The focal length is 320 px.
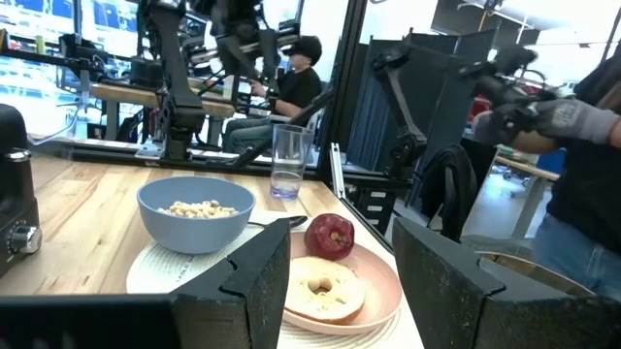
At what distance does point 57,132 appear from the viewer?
537mm

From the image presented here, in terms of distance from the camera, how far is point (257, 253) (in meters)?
0.077

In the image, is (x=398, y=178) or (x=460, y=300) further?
(x=398, y=178)

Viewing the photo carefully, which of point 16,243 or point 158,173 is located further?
point 158,173

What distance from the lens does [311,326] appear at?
11.99 inches

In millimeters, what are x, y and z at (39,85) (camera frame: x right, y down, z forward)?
(-2818, -950, 3196)

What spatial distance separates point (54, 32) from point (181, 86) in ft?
11.617

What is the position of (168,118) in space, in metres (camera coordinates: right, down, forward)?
(-0.318, -0.130, 0.685)

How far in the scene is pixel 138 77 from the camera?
203.2cm

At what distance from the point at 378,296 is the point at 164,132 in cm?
58.6

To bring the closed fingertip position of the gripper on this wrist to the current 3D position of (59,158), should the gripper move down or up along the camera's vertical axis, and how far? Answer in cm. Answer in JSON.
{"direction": "up", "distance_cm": 5.4}

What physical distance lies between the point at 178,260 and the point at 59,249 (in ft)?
0.440

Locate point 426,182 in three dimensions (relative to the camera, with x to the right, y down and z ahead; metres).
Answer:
(0.470, 0.019, 1.307)

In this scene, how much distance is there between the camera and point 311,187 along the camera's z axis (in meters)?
0.778

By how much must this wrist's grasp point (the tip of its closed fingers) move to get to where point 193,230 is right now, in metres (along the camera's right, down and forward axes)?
(-0.152, 0.043, 0.263)

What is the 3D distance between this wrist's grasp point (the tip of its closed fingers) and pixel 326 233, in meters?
0.307

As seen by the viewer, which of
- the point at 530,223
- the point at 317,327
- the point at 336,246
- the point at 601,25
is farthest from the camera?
the point at 601,25

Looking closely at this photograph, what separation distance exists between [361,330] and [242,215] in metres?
0.191

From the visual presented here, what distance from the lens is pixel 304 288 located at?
1.141 feet

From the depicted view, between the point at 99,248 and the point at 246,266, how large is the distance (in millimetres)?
407

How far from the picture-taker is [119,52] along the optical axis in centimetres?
328.9

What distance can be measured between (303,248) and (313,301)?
0.134 metres

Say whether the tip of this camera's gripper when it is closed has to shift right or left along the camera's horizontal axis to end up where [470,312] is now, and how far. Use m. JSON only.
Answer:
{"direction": "right", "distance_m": 0.022}

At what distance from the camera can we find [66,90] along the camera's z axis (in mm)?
3337

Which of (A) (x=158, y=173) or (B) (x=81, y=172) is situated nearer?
(B) (x=81, y=172)

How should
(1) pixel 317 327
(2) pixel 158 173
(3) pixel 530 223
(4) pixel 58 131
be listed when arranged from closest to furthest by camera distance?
(1) pixel 317 327 < (4) pixel 58 131 < (2) pixel 158 173 < (3) pixel 530 223

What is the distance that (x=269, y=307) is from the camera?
75mm
